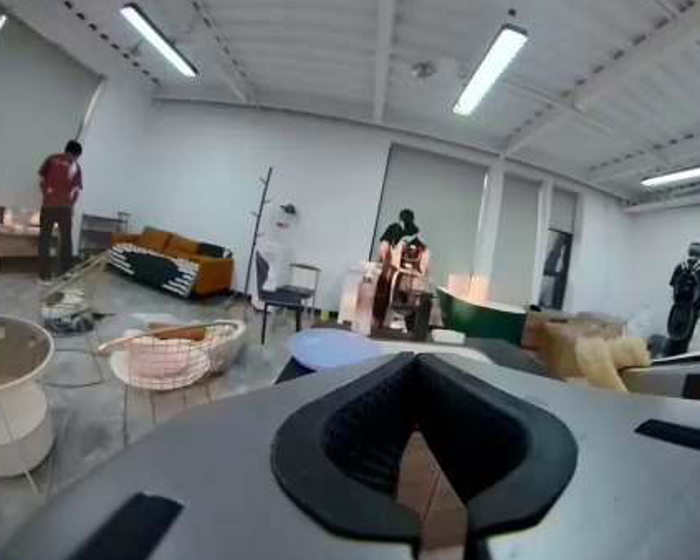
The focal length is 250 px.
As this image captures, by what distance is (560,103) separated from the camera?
142.1 cm

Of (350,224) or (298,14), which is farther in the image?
(350,224)

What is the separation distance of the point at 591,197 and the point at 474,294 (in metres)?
2.88

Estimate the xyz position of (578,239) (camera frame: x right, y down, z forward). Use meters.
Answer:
(3.811, -0.537, 3.114)

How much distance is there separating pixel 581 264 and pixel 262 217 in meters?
5.04

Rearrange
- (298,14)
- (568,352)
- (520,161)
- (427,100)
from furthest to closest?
(520,161) → (427,100) → (568,352) → (298,14)

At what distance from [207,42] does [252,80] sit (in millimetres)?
951

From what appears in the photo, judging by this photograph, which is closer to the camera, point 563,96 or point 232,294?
point 563,96

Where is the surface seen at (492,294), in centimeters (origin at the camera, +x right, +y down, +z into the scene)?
(210.5, 27.7, 341.1)

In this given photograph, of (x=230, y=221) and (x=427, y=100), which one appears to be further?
(x=230, y=221)

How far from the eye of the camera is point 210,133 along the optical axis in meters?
3.23

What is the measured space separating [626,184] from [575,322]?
10.124ft

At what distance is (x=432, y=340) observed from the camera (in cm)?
93.8

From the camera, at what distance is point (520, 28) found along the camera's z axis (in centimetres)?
84.7

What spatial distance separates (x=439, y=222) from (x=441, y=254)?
0.46 meters

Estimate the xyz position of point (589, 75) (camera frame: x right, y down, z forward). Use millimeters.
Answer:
(2074, -1778, 1100)

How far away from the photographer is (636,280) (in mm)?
2778

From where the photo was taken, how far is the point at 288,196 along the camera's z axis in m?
3.31

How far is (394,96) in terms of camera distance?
8.371ft

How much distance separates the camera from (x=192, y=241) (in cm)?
340.5

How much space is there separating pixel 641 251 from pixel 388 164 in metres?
4.91

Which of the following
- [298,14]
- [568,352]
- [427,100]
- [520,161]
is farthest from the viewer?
[520,161]

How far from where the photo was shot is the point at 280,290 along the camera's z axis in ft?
8.92
